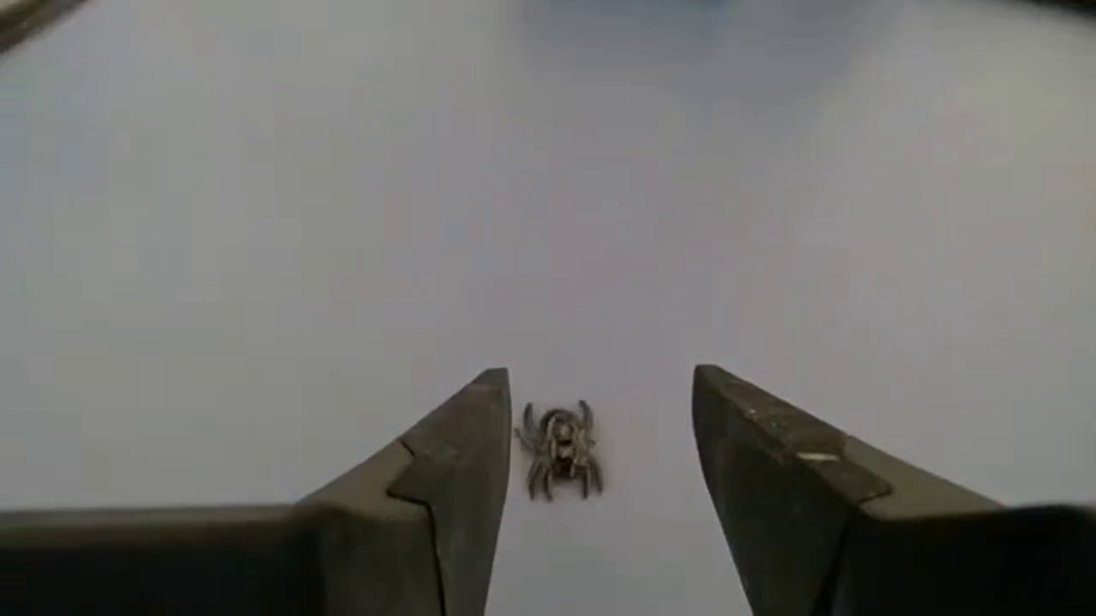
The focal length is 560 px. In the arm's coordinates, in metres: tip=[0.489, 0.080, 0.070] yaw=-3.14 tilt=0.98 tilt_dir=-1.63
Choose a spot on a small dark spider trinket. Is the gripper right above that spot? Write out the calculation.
Small dark spider trinket: pixel (557, 437)
Spot straight below the gripper: (560, 503)
Offset right in the image ≈ -0.001 m
Offset up in the image ≈ 0.020 m
Image right, in the arm's axes = (cos(yaw), sin(yaw)) = (cos(-3.14), sin(-3.14)) = (-1.000, -0.002)
Image up, in the arm's axes = (-sin(yaw), cos(yaw)) = (0.002, -1.000)
Move = offset right × image right + offset up × image up = -0.001 × (-1.000, -0.002) + 0.020 × (0.002, -1.000) = (0.001, -0.020) m
Target = tip + move = (0.489, 0.080) + (0.001, -0.020) = (0.490, 0.060) m
Distance to move = √(0.001² + (-0.020)²) = 0.02002 m
Lined up (within 0.02 m)? 0.02002 ≥ 0.02, so no
